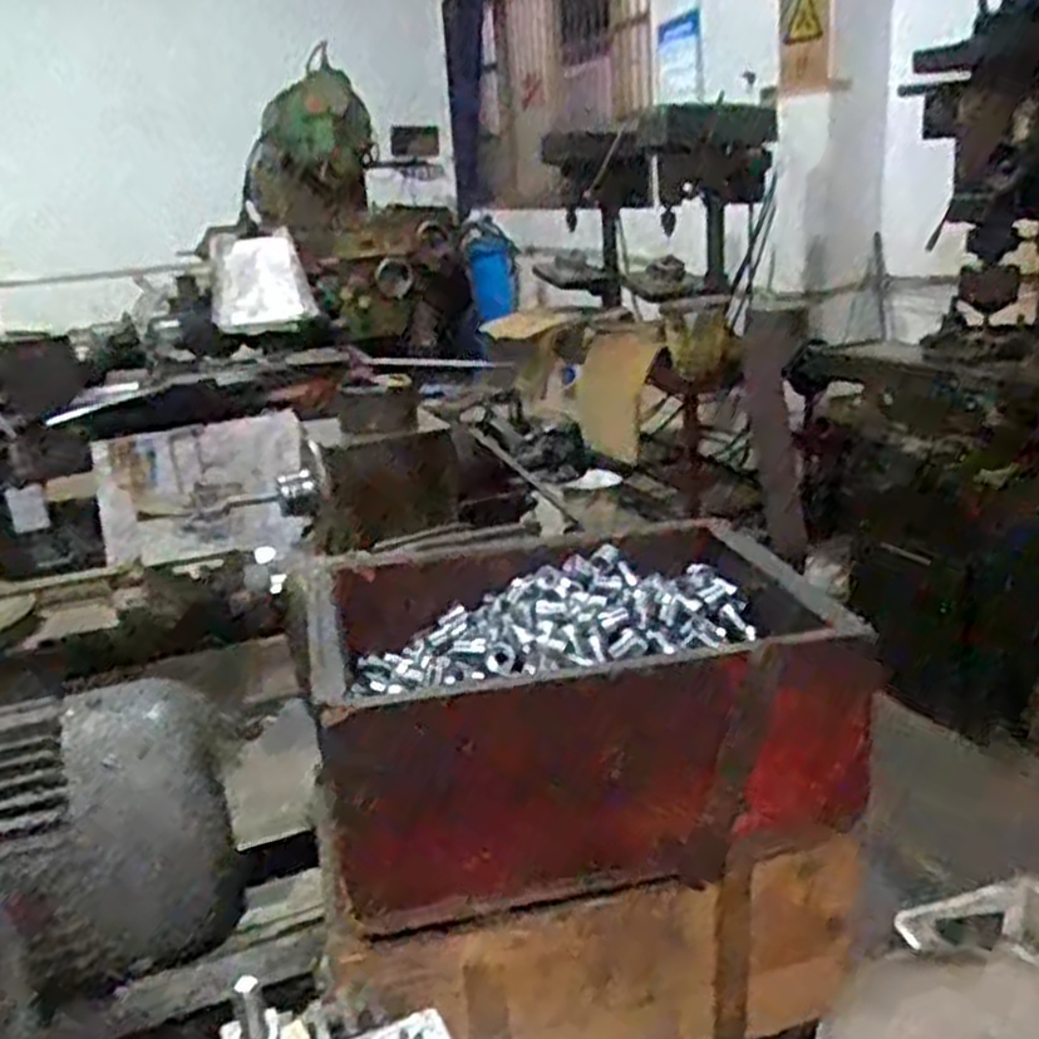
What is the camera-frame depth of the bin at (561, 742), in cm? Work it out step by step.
Edge pixels: (321, 760), (880, 666)
Physical size across the line of sight: about 41.0 cm
Apparent size = sqrt((880 - 321)^2 + (760 - 666)^2) = 567 px
Focal length: about 1000 px
Depth = focal length * physical size / apparent size = 1000 * 41.0 / 567 = 72.3 cm
